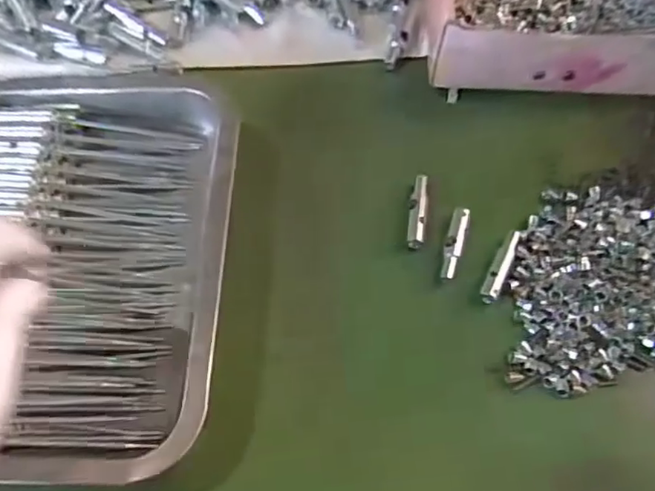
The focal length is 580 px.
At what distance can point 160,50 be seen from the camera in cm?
45.6

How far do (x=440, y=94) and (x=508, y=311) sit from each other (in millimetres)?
173

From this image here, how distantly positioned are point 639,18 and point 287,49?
253mm

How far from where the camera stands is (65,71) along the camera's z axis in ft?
1.504

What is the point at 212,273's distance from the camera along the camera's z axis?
326mm

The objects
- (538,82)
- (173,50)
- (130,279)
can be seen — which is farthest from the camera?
(173,50)

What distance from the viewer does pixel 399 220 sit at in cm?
38.4

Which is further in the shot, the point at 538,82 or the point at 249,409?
the point at 538,82

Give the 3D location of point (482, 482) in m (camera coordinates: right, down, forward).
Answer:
(0.088, 0.134, 0.307)

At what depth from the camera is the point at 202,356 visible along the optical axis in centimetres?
30.5

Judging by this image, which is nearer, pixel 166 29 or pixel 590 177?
pixel 590 177

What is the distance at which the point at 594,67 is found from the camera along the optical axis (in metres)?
0.402

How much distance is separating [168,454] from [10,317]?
0.097 meters

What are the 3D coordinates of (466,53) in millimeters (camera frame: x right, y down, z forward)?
(92, -124, 400)

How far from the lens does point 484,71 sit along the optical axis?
0.407 meters

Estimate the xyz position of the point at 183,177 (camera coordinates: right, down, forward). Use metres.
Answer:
(-0.096, -0.043, 0.404)

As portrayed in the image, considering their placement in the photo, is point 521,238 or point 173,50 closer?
point 521,238

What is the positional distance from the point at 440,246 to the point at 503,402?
4.18 inches

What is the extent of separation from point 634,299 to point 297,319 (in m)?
0.204

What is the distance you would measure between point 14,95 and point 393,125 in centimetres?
25.1

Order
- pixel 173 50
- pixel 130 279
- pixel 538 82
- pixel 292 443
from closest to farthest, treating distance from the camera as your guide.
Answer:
pixel 292 443, pixel 130 279, pixel 538 82, pixel 173 50

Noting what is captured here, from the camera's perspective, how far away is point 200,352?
0.306 m

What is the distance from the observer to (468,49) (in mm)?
398
